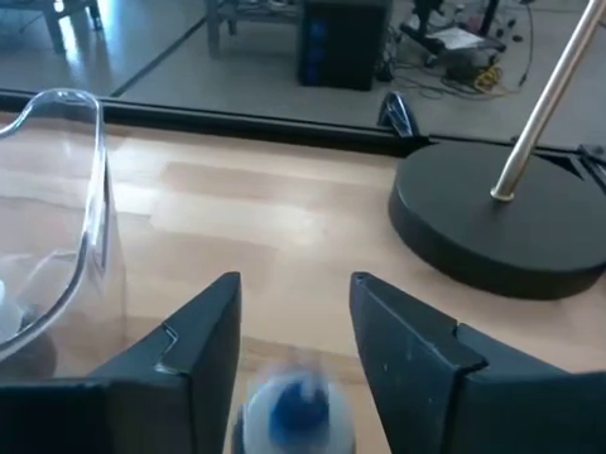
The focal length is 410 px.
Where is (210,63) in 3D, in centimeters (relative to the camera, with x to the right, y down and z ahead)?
(-66.5, -116.9, 287.4)

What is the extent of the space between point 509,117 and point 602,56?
58.65 inches

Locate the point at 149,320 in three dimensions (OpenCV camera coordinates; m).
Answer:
(-0.088, 0.054, 0.229)

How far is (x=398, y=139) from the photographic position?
377 millimetres

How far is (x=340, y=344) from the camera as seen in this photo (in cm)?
23.1

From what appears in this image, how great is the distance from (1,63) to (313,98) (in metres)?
2.150

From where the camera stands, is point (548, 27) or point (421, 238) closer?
point (421, 238)

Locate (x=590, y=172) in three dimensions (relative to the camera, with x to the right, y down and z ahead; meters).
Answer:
(0.235, -0.045, 0.356)

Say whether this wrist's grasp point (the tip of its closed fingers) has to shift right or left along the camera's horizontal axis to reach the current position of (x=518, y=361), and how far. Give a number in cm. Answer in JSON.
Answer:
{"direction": "right", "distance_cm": 3.2}

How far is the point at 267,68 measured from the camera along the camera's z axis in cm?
285.2

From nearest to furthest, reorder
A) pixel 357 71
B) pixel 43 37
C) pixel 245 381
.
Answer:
pixel 245 381 → pixel 357 71 → pixel 43 37

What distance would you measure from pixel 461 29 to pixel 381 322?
3667 millimetres

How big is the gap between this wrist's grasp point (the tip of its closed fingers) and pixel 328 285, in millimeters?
155

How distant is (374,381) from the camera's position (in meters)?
0.091

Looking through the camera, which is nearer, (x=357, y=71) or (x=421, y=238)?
(x=421, y=238)

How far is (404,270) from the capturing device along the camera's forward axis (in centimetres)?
27.9

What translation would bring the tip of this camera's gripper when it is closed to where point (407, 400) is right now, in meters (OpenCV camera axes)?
(0.018, 0.013, -0.033)

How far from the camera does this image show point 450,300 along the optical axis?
10.33 inches

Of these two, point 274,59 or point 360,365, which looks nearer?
point 360,365

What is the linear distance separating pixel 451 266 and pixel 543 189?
10.6 centimetres

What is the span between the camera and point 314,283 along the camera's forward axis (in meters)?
0.263

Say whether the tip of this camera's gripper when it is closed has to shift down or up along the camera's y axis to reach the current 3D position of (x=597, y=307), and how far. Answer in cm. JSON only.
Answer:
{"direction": "down", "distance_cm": 3.2}

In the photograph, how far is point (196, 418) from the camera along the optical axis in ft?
0.201

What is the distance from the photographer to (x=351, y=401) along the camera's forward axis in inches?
8.11

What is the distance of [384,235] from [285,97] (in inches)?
92.62

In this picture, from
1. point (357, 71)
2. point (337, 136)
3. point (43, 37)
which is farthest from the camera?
point (43, 37)

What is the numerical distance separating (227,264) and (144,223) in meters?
0.075
